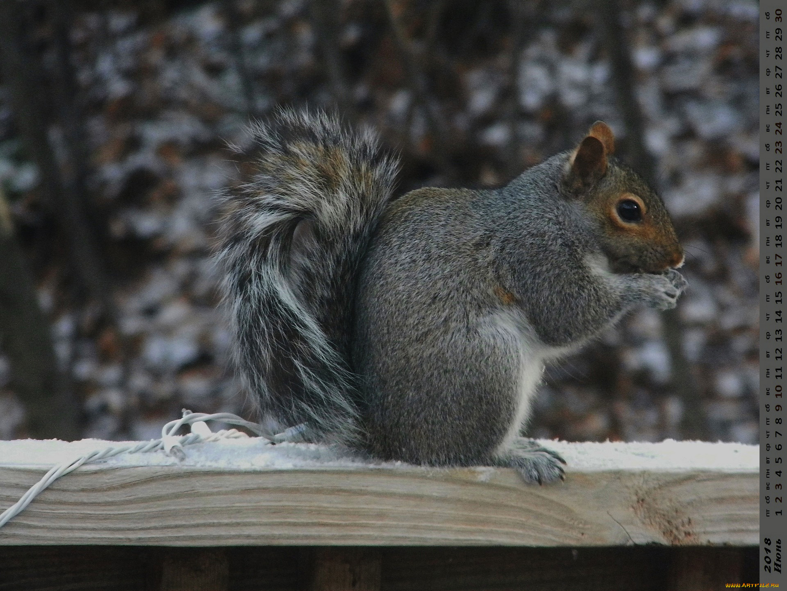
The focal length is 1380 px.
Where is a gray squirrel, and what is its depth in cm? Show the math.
Pixel: (429, 292)
Edge pixels: (227, 298), (684, 282)
Size in the image = sqrt((684 - 227)**2 + (298 - 282)**2) = 457 px
Real size ~ 21.5 cm
Distance = focal length * real size / size in the image = 1380 * 21.5 / 457 = 64.9 cm
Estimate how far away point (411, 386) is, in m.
0.630
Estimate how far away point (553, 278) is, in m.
0.683
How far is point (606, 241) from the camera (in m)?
0.707
